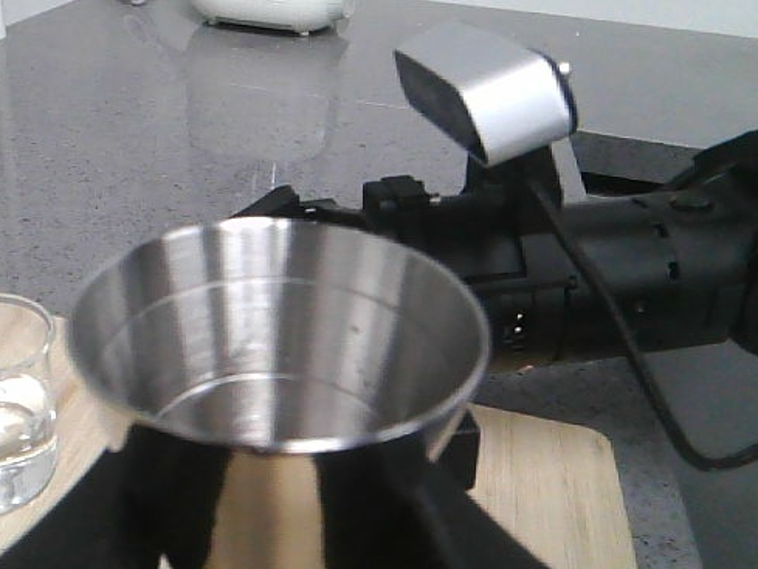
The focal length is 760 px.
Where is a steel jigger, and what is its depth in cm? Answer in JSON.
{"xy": [292, 365], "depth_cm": 11.4}
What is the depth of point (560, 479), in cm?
29.7
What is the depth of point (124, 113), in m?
0.683
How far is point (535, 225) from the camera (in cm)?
24.9
